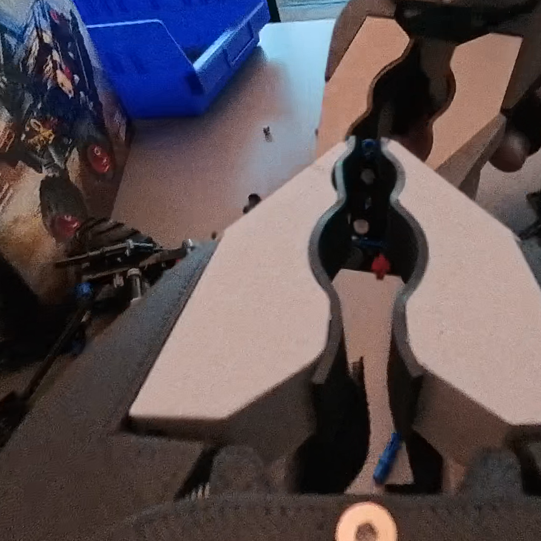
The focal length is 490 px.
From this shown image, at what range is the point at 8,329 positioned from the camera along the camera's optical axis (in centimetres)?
31.7

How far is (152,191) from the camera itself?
1.407 feet

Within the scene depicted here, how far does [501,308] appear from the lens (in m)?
0.076

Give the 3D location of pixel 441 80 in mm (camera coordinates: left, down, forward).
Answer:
(-80, -89, 205)

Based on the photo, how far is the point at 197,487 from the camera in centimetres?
6.6

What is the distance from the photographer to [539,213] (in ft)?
0.955

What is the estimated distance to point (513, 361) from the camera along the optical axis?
0.068 meters

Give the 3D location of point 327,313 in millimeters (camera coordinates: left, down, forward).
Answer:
(-10, 6, 81)

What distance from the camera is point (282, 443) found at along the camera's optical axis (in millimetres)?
76

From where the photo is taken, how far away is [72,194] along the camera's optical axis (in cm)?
36.0

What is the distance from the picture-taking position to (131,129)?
0.501m
